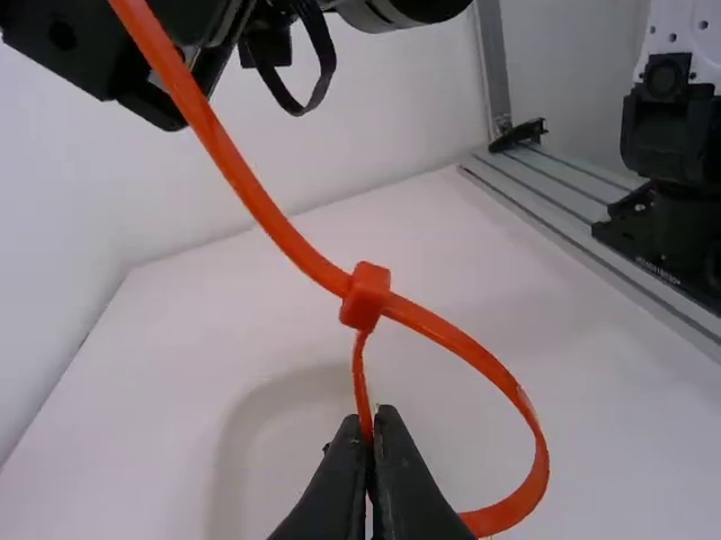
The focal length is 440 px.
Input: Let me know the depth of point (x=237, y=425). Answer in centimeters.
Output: 38.1 centimeters.
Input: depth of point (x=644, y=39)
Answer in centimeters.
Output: 30.7 centimeters from the camera.
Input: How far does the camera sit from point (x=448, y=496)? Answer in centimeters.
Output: Around 30.6 centimeters.
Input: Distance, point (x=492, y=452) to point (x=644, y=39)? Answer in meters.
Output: Around 0.316 meters.
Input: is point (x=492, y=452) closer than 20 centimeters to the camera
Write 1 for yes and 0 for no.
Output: 0
